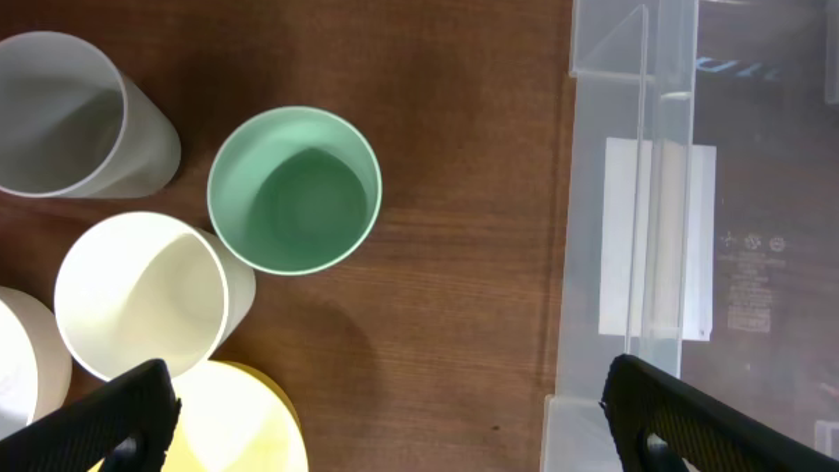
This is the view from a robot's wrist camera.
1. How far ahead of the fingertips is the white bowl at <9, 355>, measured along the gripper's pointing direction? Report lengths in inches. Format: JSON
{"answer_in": 5.4}
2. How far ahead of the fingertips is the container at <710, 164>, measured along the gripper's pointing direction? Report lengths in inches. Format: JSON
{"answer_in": 8.1}
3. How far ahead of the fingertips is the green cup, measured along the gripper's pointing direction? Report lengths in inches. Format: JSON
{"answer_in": 7.7}
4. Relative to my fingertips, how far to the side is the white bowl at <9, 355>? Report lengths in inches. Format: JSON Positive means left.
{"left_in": 9.2}
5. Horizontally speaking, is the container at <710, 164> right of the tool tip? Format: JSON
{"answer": true}
